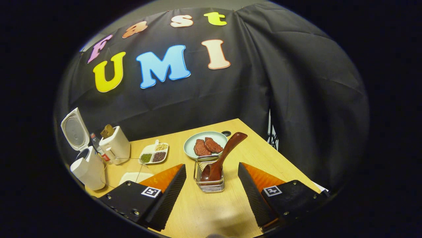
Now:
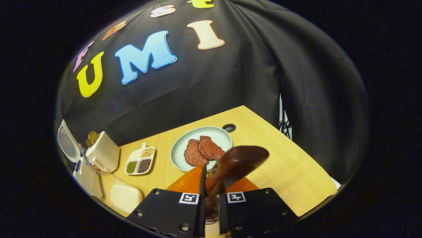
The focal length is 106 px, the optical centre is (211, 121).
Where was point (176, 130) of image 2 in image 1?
[185, 132]
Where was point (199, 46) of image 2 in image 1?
[209, 65]
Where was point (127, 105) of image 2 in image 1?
[143, 107]
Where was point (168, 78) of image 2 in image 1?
[182, 90]
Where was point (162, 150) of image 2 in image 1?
[174, 146]
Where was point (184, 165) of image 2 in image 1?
[194, 155]
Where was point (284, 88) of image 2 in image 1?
[272, 106]
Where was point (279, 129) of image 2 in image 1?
[267, 140]
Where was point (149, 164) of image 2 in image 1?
[164, 155]
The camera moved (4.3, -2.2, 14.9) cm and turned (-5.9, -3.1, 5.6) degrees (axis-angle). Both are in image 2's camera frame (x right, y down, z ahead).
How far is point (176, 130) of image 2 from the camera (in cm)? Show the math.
Match in image 1: (185, 132)
Lens distortion: small
With the camera's turn undone = (185, 132) rotated by (5.9, 3.1, -5.6) degrees = (192, 123)
Disparity in x = 192 - 176 = 16 px
Pixels from centre = 192 - 211 = -19 px
Depth = (focal length * move right - pixels from centre * move ahead) / disparity = (106 * 4.3 - (-19) * 14.9) / 16 = (455.8 - (-283.1)) / 16 = 738.9 / 16 = 46.2 cm
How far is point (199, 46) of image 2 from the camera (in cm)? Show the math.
Match in image 1: (209, 65)
Lens distortion: too large to triangulate
Depth ≈ 43.9 cm
